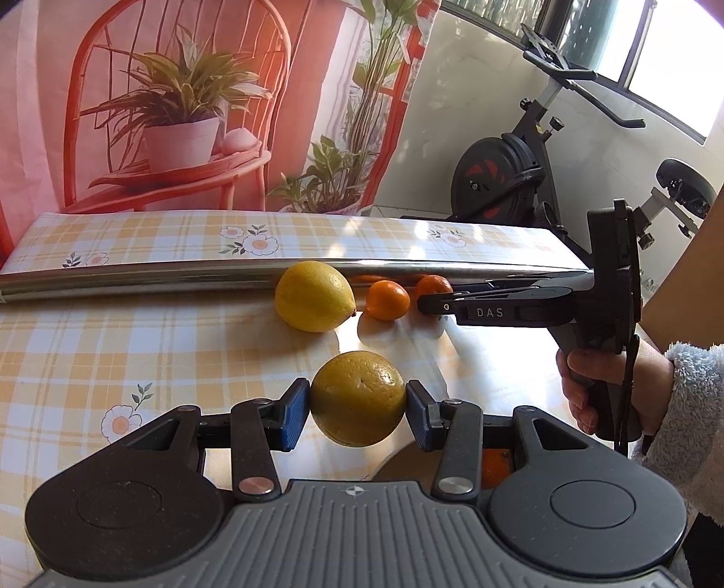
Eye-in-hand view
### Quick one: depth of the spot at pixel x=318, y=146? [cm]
around 74.5 cm

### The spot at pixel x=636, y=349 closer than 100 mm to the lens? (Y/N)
N

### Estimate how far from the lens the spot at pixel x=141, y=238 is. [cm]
around 31.1 cm

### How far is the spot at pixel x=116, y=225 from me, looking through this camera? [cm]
around 31.7 cm

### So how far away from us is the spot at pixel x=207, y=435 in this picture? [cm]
around 8.4 cm

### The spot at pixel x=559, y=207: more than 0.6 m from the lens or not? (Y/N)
Y

